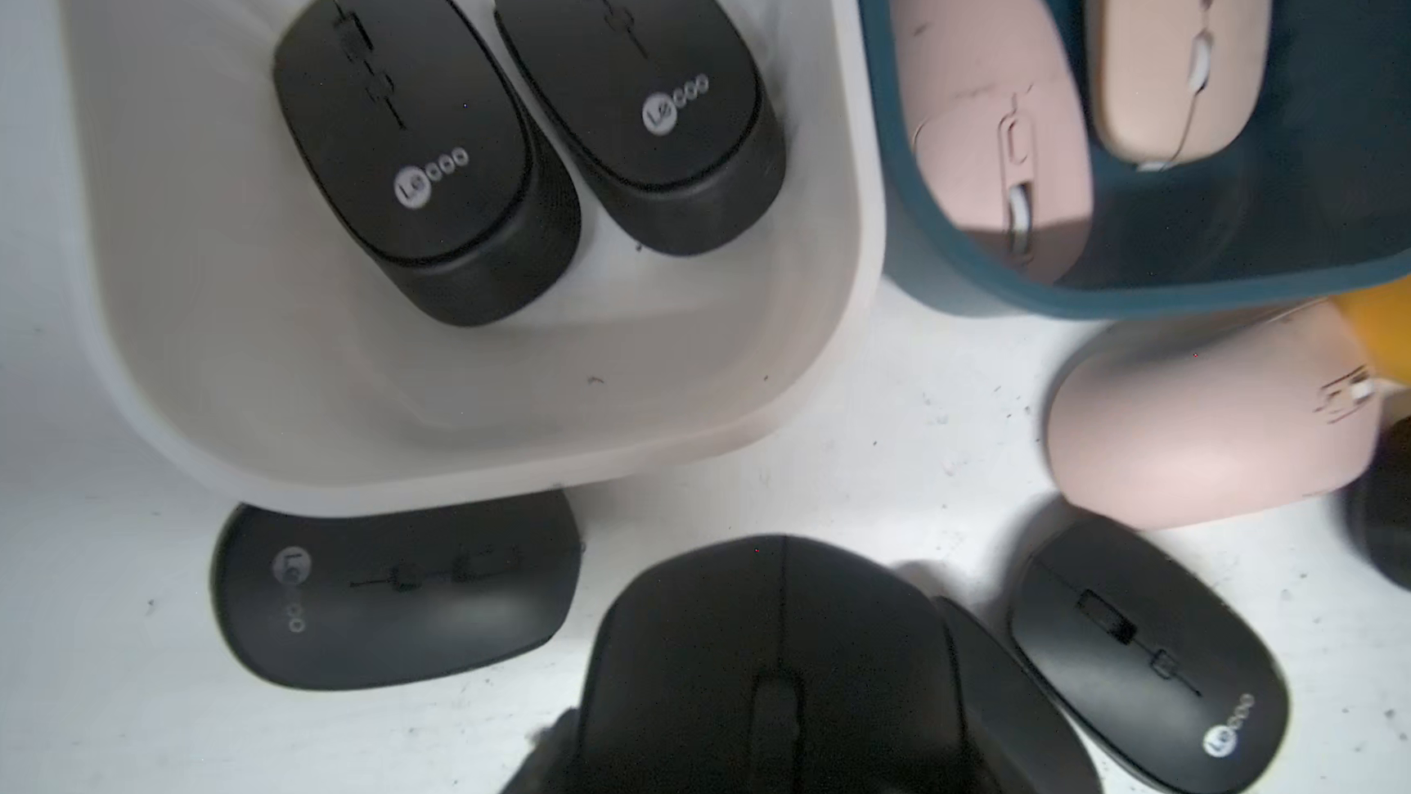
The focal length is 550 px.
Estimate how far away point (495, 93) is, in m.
0.15
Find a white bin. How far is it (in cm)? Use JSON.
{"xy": [271, 365], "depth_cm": 13.4}
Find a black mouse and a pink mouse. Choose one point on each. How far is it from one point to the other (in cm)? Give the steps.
Black mouse: at (435, 168), depth ≈ 14.2 cm
Pink mouse: at (991, 102), depth ≈ 15.0 cm
Gap across the image ≈ 14.8 cm
Depth gap = 15.0 − 14.2 = 0.8 cm
Straight-line distance = √(gap across the image² + depth gap²) = √(14.8² + 0.8²) = 14.8 cm
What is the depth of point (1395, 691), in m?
0.20
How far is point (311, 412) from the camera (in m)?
0.13
